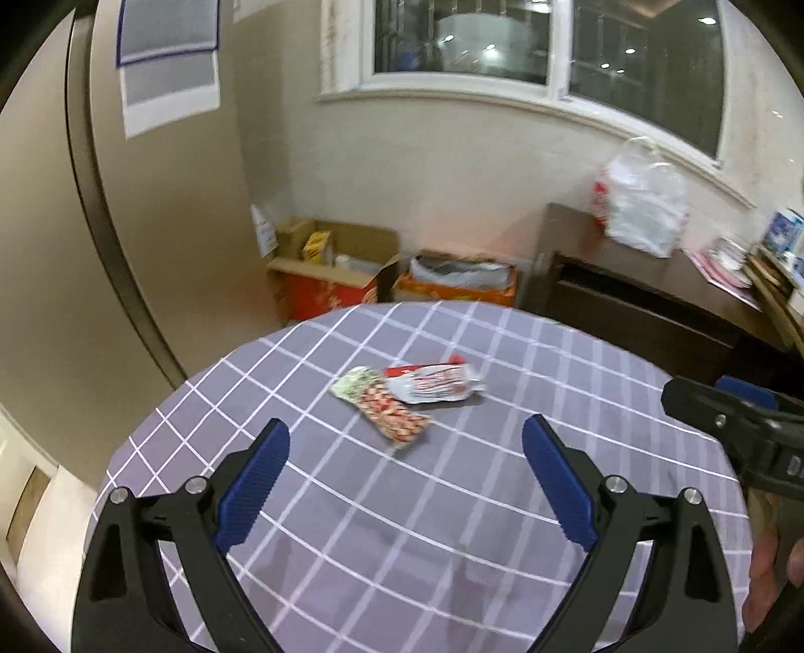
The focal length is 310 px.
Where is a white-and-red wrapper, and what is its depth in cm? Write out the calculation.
Position in the image: (435, 385)
Endpoints: (387, 386), (482, 380)
Span in the image = √((482 - 387)² + (386 - 380)²) = 95 px
Real span ≈ 6.9 cm
Depth = focal length · real span / span in the image = 310 · 6.9 / 95 = 22.5 cm
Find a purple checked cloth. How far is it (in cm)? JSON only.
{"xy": [453, 528], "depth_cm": 15.3}
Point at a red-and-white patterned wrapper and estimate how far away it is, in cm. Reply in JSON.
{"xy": [390, 410], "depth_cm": 20.1}
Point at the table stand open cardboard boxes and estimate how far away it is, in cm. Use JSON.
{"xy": [327, 282], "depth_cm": 105.2}
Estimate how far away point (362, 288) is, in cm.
100.9
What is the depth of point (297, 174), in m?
1.110
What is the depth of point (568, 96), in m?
0.658
